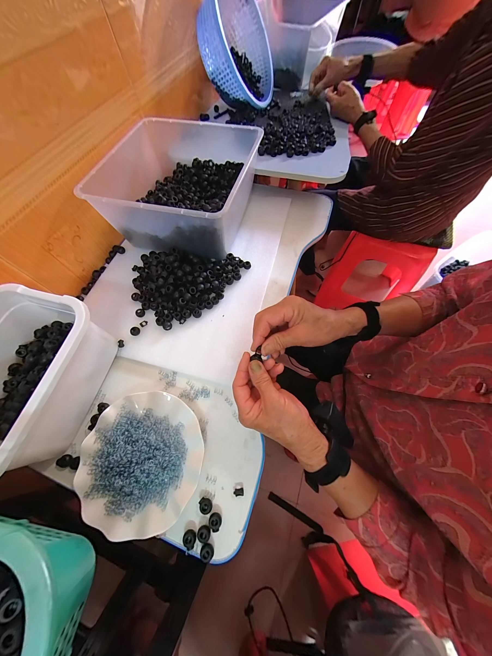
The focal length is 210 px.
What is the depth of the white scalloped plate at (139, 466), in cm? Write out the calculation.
Edges: (139, 392), (139, 540)
Physical span ≈ 22.4 cm
Span in the image = 540 - 392 = 148 px
Distance = focal length · physical span / span in the image = 210 · 22.4 / 148 = 31.8 cm
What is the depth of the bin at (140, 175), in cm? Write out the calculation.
Edges: (75, 188), (252, 188)
Physical span ≈ 40.9 cm
Span in the image = 252 - 75 = 177 px
Distance = focal length · physical span / span in the image = 210 · 40.9 / 177 = 48.5 cm
